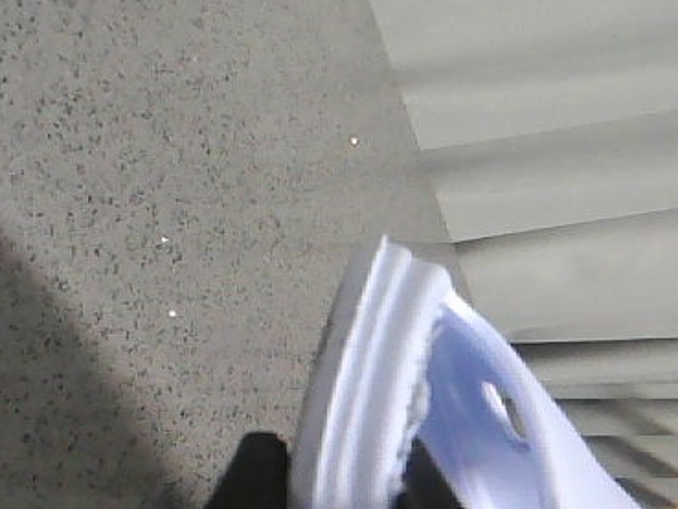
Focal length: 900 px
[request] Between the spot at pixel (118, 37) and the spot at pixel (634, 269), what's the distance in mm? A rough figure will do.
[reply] 649mm
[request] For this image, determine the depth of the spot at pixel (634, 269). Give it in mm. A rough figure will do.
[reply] 849mm
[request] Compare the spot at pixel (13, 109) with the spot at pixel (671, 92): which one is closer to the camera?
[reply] the spot at pixel (13, 109)
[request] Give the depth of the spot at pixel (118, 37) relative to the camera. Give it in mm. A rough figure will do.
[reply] 312mm
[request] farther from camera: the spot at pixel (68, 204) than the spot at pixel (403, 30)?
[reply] no
